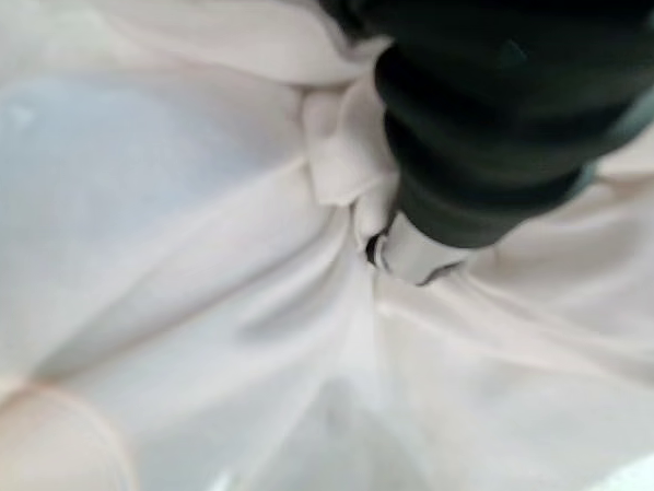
Looking at this photo, what's the depth of the spot at 588,176 (inches)? 3.1 in
Give me the depth of the spot at 123,437. (Unit: inches) 5.1 in
Can you tell how far the spot at 59,296 is from the camera (inches)? 4.9 in
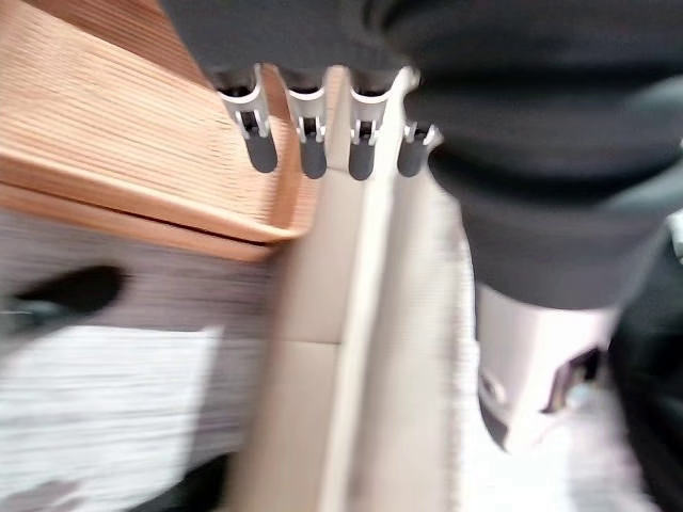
Looking at this photo, what's the depth of the spot at 148,275 (inches)? 21.1 in
Give me the depth of the spot at 499,441. (Unit: inches) 6.6 in
Can you tell how far the spot at 400,305 is from the camera (inches)? 14.3 in
